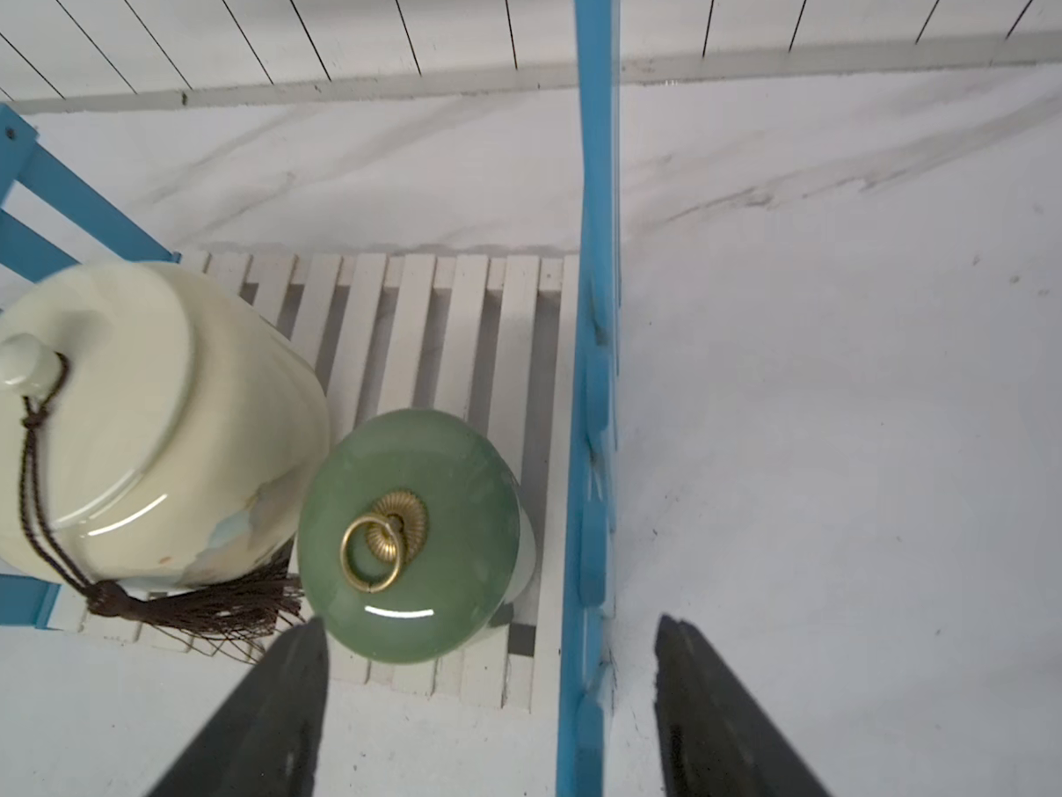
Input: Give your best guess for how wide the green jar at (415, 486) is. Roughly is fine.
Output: 0.08 meters
